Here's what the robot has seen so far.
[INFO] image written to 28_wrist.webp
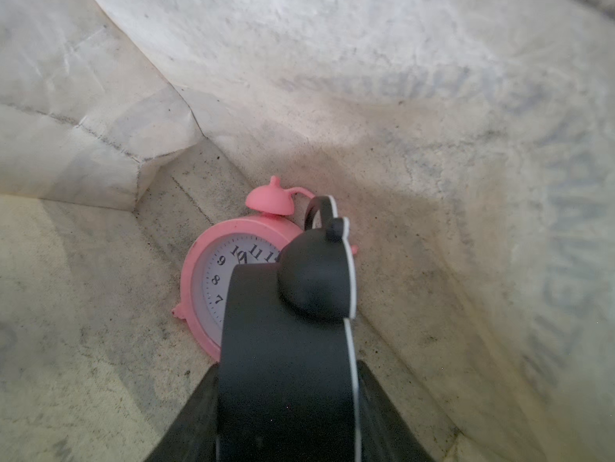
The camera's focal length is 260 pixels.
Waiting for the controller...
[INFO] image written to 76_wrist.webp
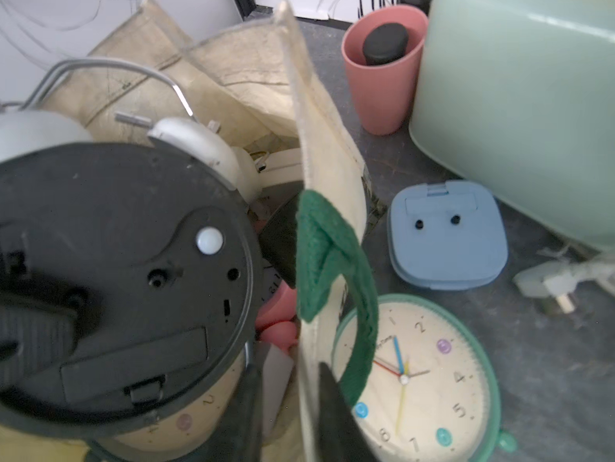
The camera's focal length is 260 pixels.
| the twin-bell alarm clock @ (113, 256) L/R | Left. |
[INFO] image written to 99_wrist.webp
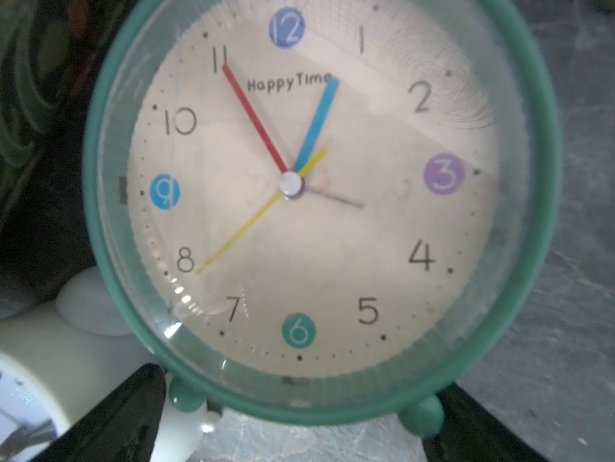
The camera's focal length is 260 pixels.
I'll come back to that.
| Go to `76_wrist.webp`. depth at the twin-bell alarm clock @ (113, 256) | 9.9 centimetres. |
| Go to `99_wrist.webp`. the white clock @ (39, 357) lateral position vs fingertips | 8.0 centimetres left. |
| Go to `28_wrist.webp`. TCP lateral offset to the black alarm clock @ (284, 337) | 0.1 centimetres left. |
